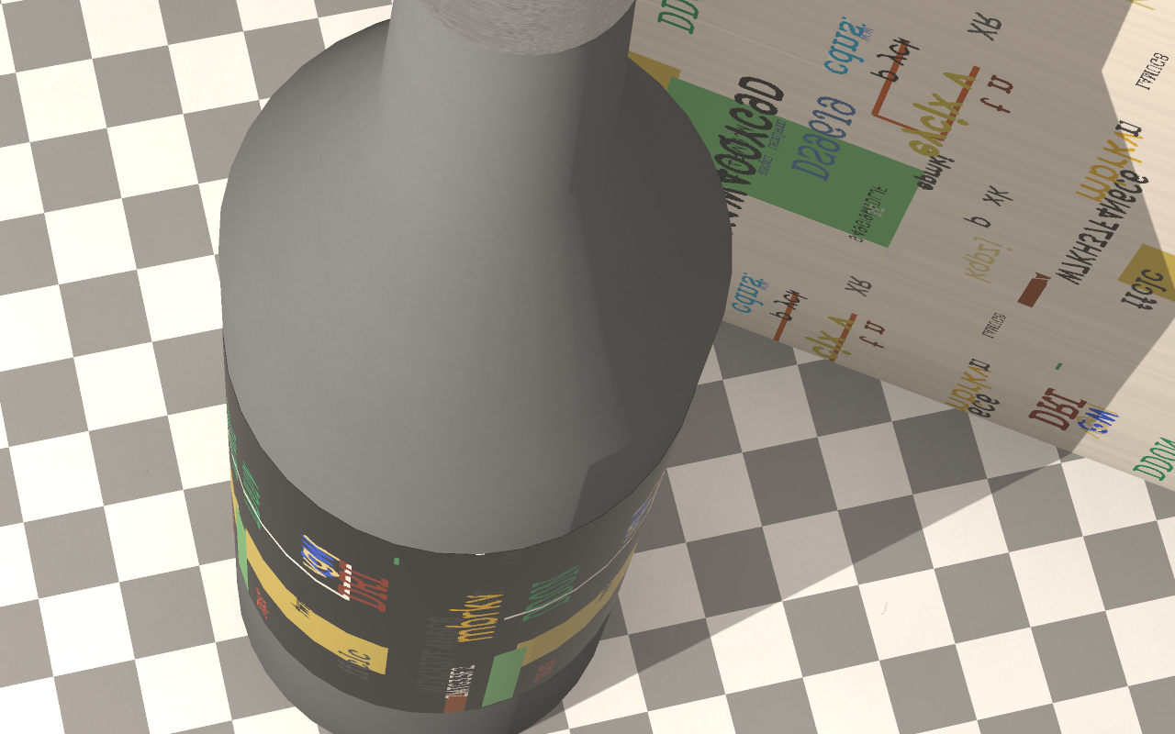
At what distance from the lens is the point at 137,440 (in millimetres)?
646

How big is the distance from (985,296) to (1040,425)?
0.058m

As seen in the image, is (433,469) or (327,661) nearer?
(433,469)

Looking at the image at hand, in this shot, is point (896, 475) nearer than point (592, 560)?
No

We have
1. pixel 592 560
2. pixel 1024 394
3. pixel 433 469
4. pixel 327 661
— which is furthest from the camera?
pixel 1024 394

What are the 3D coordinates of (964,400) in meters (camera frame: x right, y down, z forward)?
(0.078, 0.007, 0.658)

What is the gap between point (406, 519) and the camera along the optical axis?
1.559 ft

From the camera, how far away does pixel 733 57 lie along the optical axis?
21.77 inches

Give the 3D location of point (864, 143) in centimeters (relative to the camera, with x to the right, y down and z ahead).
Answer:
(4.9, -4.0, 56.5)

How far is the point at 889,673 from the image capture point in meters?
0.644

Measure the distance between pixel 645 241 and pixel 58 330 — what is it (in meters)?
0.246

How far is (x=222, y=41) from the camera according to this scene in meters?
0.677

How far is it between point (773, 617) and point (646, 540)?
0.030 meters

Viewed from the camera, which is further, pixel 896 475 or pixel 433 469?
pixel 896 475

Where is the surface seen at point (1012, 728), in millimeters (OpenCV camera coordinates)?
(86, 73, 643)

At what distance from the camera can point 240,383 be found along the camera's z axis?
0.481 meters

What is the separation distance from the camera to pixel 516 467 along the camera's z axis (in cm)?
45.3

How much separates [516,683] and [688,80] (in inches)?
4.54

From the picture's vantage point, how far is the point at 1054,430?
2.150 ft

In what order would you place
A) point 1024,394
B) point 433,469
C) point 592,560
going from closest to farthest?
point 433,469 → point 592,560 → point 1024,394

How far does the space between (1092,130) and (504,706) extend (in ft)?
0.527

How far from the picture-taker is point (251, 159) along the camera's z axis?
0.460 meters

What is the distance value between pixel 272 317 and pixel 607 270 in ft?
0.170
